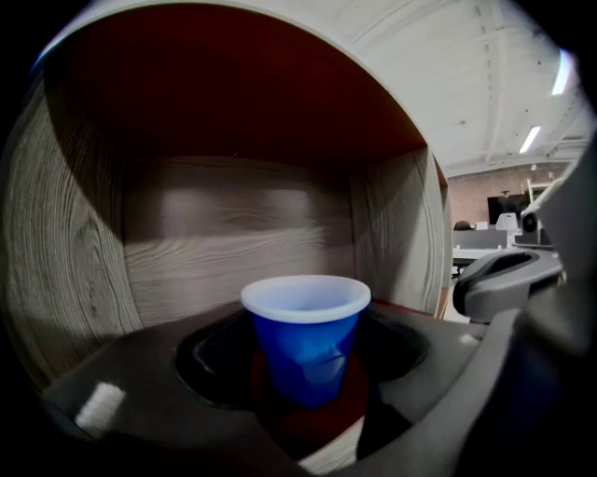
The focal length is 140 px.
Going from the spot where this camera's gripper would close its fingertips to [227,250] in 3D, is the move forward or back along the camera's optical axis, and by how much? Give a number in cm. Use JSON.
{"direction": "forward", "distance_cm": 2.2}

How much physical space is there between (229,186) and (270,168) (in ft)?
0.175

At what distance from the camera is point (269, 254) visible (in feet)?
0.509

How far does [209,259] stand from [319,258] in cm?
13.4

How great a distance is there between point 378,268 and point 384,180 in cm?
13.0

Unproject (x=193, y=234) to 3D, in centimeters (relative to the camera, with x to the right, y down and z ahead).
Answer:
(-10.3, -0.4, 11.5)

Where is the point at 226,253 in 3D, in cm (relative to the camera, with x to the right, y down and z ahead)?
(-7.6, 1.6, 13.1)

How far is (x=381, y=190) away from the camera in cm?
17.6

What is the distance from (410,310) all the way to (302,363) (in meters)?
0.173

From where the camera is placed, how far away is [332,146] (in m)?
0.134

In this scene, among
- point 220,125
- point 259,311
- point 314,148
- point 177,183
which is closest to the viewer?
point 259,311

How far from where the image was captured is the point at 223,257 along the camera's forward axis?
130mm

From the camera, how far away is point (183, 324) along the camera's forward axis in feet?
0.340

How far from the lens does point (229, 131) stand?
3.68 inches

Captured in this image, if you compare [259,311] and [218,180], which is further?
[218,180]

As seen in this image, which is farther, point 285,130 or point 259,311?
point 285,130

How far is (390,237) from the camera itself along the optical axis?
0.576ft

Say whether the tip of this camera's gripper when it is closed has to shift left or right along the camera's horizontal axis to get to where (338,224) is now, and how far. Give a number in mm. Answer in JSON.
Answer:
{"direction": "right", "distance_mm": 48}

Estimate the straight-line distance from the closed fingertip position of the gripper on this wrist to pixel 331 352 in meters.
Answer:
0.052

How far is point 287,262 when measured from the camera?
0.548 feet

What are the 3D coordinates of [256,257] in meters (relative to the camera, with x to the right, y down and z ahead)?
(-0.048, 0.021, 0.148)

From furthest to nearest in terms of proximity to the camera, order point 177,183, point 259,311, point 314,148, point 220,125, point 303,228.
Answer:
point 303,228 → point 314,148 → point 177,183 → point 220,125 → point 259,311

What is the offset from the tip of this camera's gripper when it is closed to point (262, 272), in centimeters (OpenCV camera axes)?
(-5.1, -1.5, 4.1)

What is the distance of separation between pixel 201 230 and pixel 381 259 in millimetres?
230

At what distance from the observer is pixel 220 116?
2.95 inches

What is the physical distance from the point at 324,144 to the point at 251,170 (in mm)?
83

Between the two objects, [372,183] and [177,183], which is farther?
[372,183]
